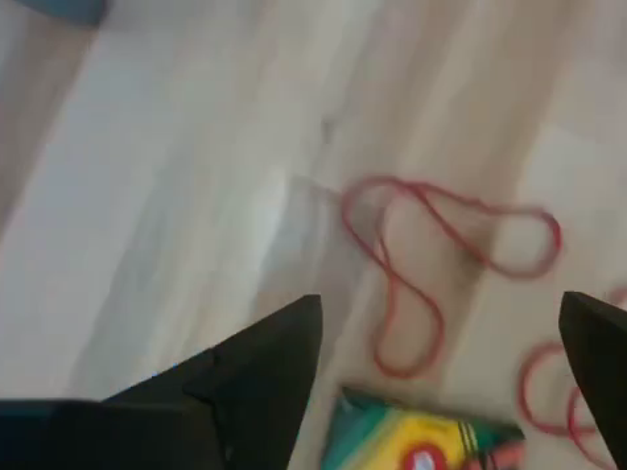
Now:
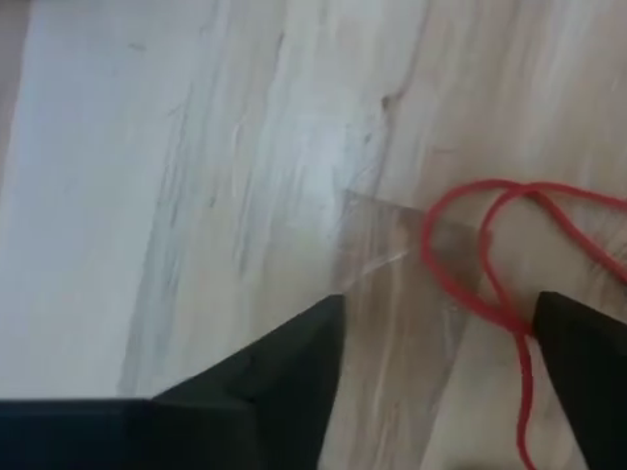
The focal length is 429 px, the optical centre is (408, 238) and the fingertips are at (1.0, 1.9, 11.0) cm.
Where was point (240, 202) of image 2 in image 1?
[218, 181]
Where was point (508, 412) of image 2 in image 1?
[375, 324]
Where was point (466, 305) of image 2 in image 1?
[365, 259]
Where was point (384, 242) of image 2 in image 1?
[316, 212]
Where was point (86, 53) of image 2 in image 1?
[130, 70]
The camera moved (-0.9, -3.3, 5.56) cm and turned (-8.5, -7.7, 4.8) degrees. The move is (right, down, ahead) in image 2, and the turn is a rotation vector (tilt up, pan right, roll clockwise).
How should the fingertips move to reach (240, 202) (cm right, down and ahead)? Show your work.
Match in image 1: (218, 181)
Lens distortion: small
Corrected for the turn = (218, 181) rotated by (8.5, 7.7, -4.8) degrees = (273, 133)
Disparity in y = 133 - 202 = -69 px
Pixels from centre = 133 - 238 = -105 px
Depth = (focal length * move down - pixels from centre * move ahead) / disparity = (429 * (-3.3) - (-105) * 5.56) / (-69) = (-1415.7 - (-583.8)) / (-69) = -831.9 / (-69) = 12.1 cm
Right of the camera = (x - centre x) * depth / focal length = (240 - 408) * 12.1 / 429 = -4.7 cm
Down from the camera = (y - centre y) * depth / focal length = (202 - 238) * 12.1 / 429 = -1.0 cm
From the fingertips = (right, down, depth) - fingertips = (-4.7, -1.0, 12.1) - (1.0, 1.9, 11.0) = (-5.7, -2.9, 1.1) cm
Between the fingers? no
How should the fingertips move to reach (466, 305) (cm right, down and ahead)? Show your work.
Match in image 1: (365, 259)
Lens distortion: small
Corrected for the turn = (365, 259) rotated by (8.5, 7.7, -4.8) degrees = (422, 196)
Disparity in y = 196 - 305 = -109 px
Pixels from centre = 196 - 238 = -42 px
Depth = (focal length * move down - pixels from centre * move ahead) / disparity = (429 * (-3.3) - (-42) * 5.56) / (-109) = (-1415.7 - (-233.52)) / (-109) = -1182.18 / (-109) = 10.8 cm
Right of the camera = (x - centre x) * depth / focal length = (466 - 408) * 10.8 / 429 = 1.5 cm
Down from the camera = (y - centre y) * depth / focal length = (305 - 238) * 10.8 / 429 = 1.7 cm
From the fingertips = (right, down, depth) - fingertips = (1.5, 1.7, 10.8) - (1.0, 1.9, 11.0) = (0.5, -0.2, -0.2) cm
Between the fingers? yes
